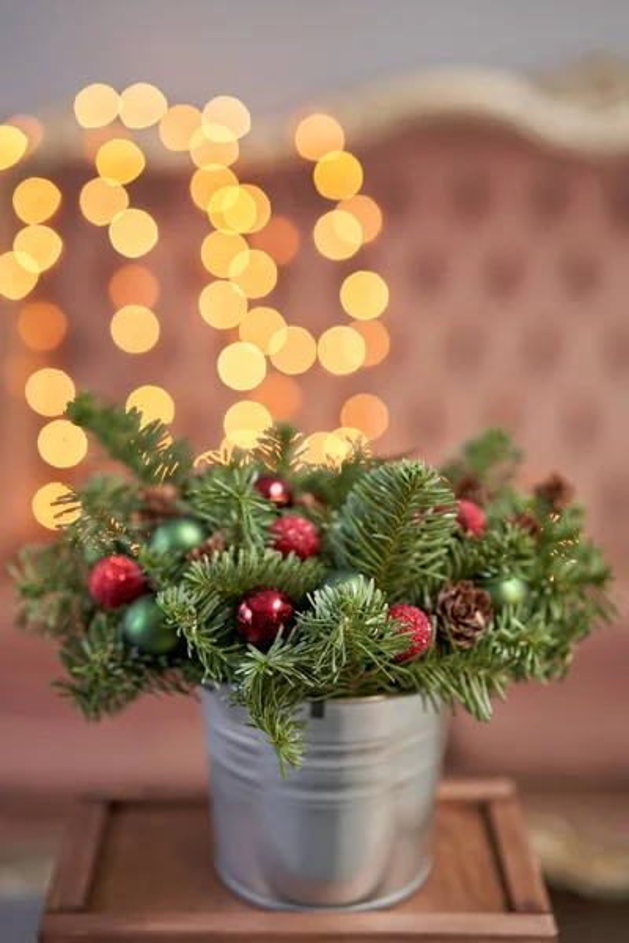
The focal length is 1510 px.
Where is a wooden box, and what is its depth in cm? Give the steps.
Position in the image: (191, 902)
Endpoints: (54, 884), (540, 879)
Size in pixels = √((540 - 54)² + (884 - 879)²) = 486 px
Actual size ≈ 28.3 cm
Depth = focal length · actual size / size in pixels = 1510 · 28.3 / 486 = 87.9 cm
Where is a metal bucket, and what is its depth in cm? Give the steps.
Position in the image: (326, 805)
Endpoints: (216, 833), (439, 770)
Size in pixels = √((439 - 216)² + (833 - 770)²) = 232 px
Actual size ≈ 12.7 cm
Depth = focal length · actual size / size in pixels = 1510 · 12.7 / 232 = 82.7 cm
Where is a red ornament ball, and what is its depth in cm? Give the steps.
Position in the image: (412, 629)
Endpoints: (406, 605), (419, 654)
Size in pixels = √((419 - 406)² + (654 - 605)²) = 51 px
Actual size ≈ 2.6 cm
Depth = focal length · actual size / size in pixels = 1510 · 2.6 / 51 = 77.0 cm
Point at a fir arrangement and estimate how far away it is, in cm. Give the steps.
Position in the image: (305, 577)
Endpoints: (13, 572), (607, 582)
Size in pixels = √((607 - 13)² + (582 - 572)²) = 594 px
Actual size ≈ 32.3 cm
Depth = focal length · actual size / size in pixels = 1510 · 32.3 / 594 = 82.1 cm
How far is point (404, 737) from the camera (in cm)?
82.2
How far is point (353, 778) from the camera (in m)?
0.809
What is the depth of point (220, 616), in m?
0.788
